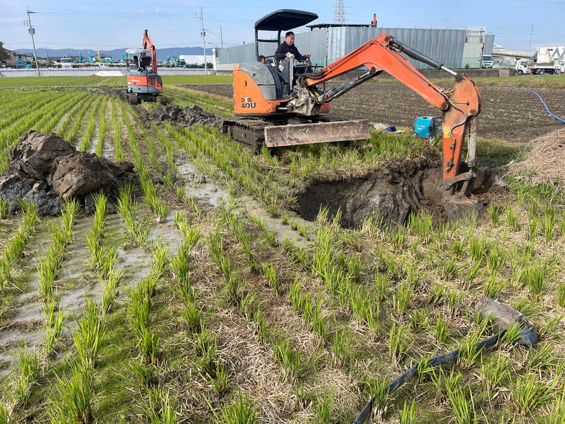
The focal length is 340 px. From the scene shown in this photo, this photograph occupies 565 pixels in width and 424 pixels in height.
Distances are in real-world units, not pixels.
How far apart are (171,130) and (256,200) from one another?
17.9 ft

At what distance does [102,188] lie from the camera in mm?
4684

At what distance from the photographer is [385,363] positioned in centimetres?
209

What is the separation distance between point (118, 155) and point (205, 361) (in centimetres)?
530

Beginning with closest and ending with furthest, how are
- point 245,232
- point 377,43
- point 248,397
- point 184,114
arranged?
1. point 248,397
2. point 245,232
3. point 377,43
4. point 184,114

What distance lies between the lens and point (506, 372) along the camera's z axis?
1.91 m

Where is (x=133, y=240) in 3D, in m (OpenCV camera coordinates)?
(-1.60, 0.31, 3.66)

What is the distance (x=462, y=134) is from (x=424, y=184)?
4.63ft

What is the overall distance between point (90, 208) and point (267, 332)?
3.28 m

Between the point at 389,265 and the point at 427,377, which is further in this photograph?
the point at 389,265

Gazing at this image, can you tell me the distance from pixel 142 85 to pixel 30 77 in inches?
1815

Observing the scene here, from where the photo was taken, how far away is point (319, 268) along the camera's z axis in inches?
115

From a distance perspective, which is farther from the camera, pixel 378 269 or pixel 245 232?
pixel 245 232

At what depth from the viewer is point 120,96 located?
783 inches

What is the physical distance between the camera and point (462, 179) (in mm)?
4250

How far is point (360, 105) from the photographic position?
15.4 m

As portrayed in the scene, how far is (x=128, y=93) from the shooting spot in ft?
57.4

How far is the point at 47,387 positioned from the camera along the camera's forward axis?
6.34 feet

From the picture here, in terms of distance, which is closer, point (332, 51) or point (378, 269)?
point (378, 269)

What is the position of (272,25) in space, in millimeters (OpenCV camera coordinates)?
(-208, -3810, 6961)

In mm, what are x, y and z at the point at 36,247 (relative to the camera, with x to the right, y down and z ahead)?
(-2571, 366, 3568)

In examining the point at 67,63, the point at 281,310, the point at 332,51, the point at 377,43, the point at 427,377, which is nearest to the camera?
the point at 427,377

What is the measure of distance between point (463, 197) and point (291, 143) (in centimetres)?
303
